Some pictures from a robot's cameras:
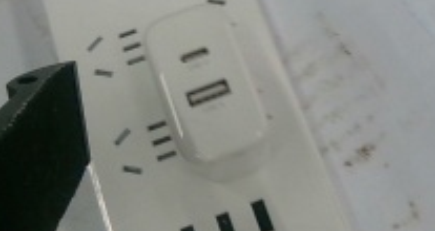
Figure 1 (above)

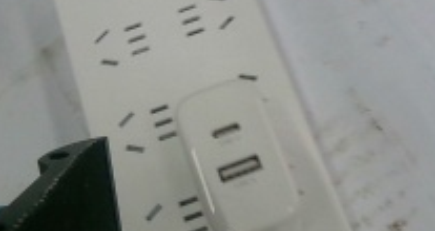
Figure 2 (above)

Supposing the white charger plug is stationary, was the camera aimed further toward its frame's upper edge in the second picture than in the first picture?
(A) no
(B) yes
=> B
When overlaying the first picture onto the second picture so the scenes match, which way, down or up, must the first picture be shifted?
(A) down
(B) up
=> A
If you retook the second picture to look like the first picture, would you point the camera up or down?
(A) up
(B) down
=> B
